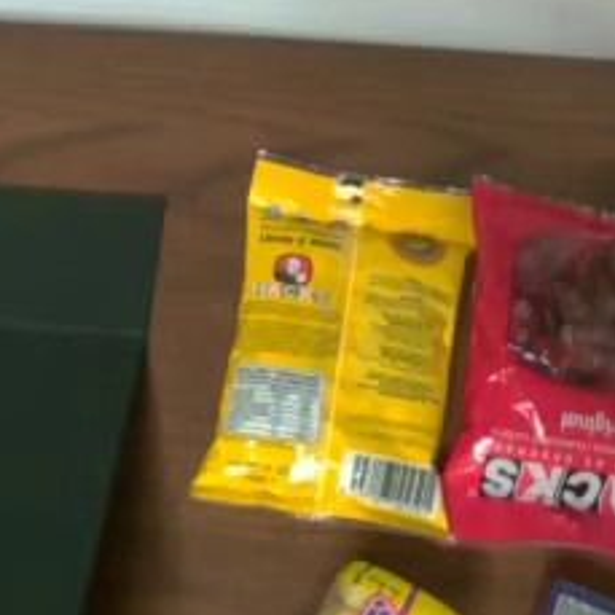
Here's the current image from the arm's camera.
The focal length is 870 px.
Input: Is the yellow packet at pixel (361,237) too wide to fit between gripper fingers that open to 20 cm? Answer yes or no.
Output: No
Input: To reach the yellow packet at pixel (361,237), which way would the red crinkly snack packet at pixel (568,468) need to slide across the image, right or left?
Output: Left
Input: For the yellow packet at pixel (361,237) to reach the red crinkly snack packet at pixel (568,468), which vertical direction in the image does it need to move?
Output: Down
